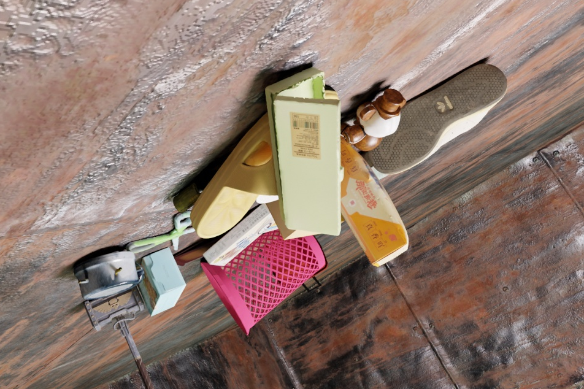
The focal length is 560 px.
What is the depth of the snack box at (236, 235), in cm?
104.5
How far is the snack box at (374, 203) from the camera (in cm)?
92.7
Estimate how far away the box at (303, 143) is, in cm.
62.1
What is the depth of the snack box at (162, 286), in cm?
101.9
